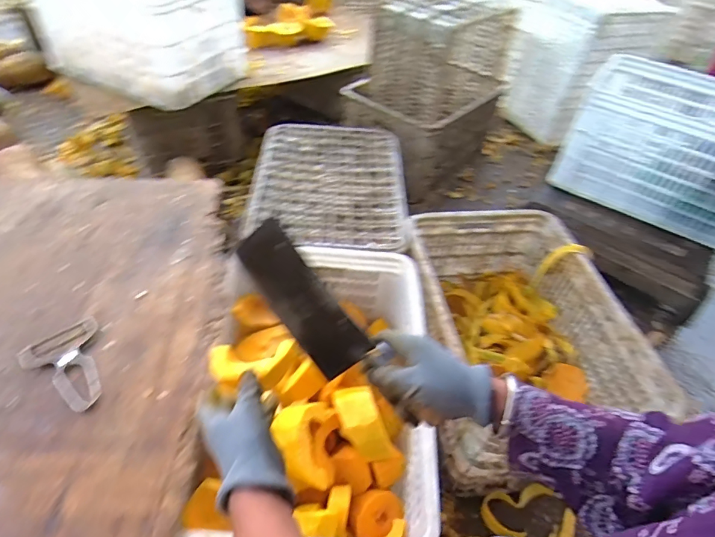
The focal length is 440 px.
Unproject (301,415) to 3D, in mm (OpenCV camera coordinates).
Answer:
(-85, 223, 665)

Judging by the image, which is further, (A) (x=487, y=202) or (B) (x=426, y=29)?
(A) (x=487, y=202)

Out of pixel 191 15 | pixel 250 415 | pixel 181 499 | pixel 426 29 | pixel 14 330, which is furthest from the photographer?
pixel 191 15

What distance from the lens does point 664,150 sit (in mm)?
1139

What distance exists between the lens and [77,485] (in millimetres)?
522

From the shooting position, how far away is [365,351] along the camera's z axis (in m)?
0.443

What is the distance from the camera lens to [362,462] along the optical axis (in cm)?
69.2

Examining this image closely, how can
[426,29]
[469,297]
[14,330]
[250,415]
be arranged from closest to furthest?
[250,415] → [14,330] → [469,297] → [426,29]

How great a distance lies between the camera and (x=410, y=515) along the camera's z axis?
2.113 ft

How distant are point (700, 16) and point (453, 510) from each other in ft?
8.557

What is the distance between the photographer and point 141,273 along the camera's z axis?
761 mm

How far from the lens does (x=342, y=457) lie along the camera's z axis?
26.98 inches

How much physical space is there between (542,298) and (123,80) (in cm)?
130.5

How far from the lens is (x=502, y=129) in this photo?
5.940 feet

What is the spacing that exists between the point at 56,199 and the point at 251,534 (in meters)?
0.835

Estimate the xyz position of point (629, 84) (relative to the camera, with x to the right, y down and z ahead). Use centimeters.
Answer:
(78.4, -53.1, 130.0)

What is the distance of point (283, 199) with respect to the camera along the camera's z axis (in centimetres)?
101.1

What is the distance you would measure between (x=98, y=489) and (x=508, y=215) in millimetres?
914

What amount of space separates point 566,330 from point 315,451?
640mm

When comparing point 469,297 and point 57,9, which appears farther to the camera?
point 57,9

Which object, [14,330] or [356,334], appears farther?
[14,330]

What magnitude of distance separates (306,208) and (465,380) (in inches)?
25.95

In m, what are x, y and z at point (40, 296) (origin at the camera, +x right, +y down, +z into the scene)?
(-0.514, 0.045, 0.704)
